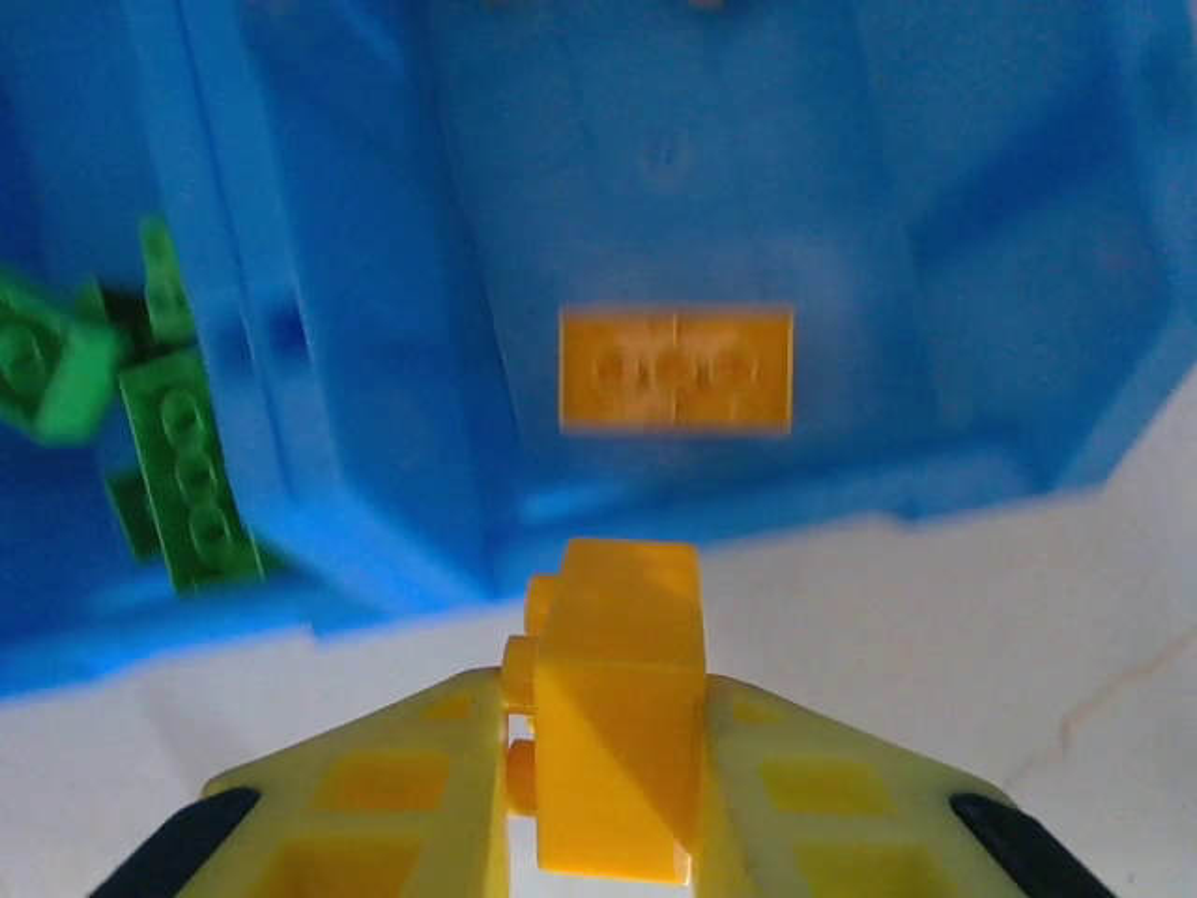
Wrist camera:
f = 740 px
- To get the green brick at (210,547) centred in the shot as soon as possible, should the camera turn right or left?
- Left
- If x increases rightward in the image, is the image x of the square yellow brick at (642,369) minus the image x of the green brick at (210,547) negative or positive?
- Positive
- If you slide a card upward over the picture from the bottom, which of the square yellow brick at (642,369) or the green brick at (210,547) disappears sooner?
- The green brick
